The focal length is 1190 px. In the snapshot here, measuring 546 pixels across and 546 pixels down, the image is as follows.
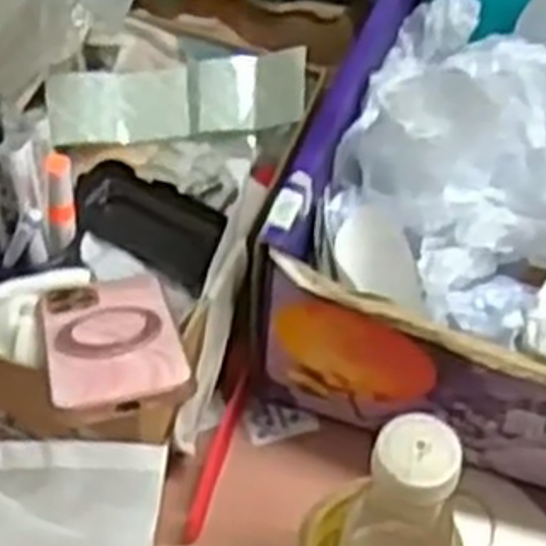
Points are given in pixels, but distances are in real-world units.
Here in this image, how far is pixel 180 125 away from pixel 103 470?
12.30 inches

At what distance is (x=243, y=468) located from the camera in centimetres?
75.1

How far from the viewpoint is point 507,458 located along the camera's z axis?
2.392 ft

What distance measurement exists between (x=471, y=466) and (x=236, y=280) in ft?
0.61

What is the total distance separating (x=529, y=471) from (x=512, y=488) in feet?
0.06

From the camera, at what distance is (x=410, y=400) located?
0.70m

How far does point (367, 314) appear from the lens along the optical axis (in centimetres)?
64.6

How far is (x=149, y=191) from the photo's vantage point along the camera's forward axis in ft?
2.62

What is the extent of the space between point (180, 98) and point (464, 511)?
13.40 inches

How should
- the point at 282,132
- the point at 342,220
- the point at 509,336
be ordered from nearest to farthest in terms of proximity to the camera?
the point at 509,336, the point at 342,220, the point at 282,132

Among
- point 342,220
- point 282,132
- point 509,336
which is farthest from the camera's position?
point 282,132

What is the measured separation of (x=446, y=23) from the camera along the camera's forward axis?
81.3cm

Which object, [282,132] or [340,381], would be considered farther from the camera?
[282,132]

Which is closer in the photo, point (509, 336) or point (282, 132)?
point (509, 336)

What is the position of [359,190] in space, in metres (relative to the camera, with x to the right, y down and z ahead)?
(0.053, -0.051, 0.740)

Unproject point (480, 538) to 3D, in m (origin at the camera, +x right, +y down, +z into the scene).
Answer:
(0.124, 0.158, 0.711)

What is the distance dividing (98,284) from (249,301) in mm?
92

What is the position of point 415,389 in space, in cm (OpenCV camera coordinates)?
(8.3, 6.8, 69.7)

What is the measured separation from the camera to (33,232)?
0.70 metres

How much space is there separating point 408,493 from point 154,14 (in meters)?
0.47

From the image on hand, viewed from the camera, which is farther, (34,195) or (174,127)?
(174,127)

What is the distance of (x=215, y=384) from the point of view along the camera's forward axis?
731 millimetres

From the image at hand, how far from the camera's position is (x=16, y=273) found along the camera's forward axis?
0.71m
